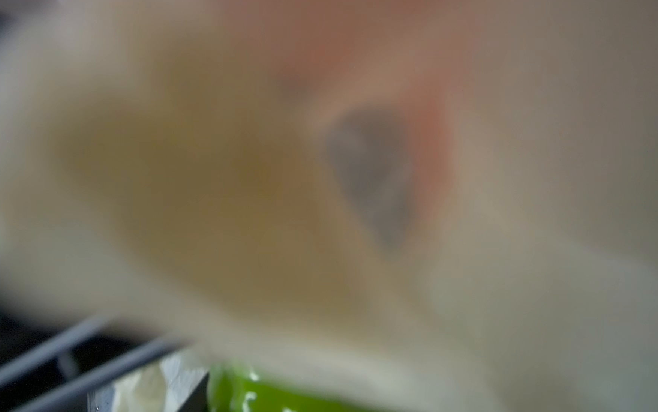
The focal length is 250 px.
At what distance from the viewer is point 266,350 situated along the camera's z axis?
0.240 feet

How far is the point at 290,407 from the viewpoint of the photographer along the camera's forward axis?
0.058m

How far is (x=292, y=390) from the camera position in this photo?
6.0cm

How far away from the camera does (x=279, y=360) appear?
0.221 feet

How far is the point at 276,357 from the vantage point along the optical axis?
69mm

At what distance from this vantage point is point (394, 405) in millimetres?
63
